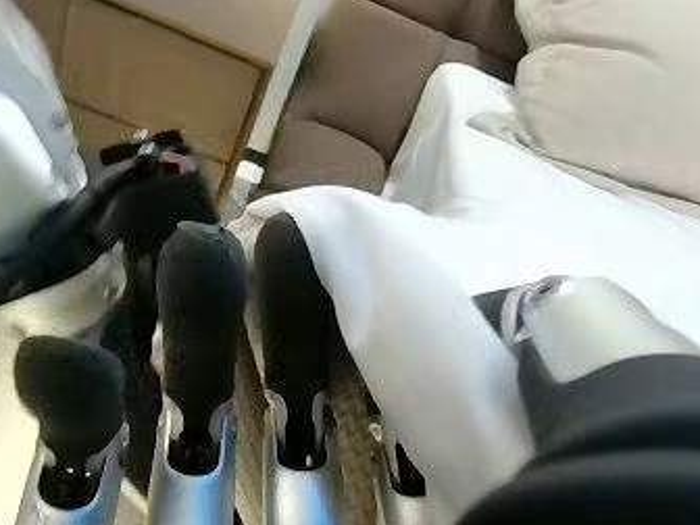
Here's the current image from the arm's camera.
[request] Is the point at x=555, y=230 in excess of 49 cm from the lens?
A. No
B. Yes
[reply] B
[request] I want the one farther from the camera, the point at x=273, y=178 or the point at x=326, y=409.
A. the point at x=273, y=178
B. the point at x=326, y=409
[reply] A
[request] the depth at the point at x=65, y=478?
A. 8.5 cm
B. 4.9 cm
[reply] A
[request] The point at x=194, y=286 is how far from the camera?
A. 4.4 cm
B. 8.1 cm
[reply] B
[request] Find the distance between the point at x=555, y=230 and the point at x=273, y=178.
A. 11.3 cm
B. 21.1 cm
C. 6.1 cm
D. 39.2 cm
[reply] D
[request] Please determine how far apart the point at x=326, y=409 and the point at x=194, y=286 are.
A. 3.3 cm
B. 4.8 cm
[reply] A
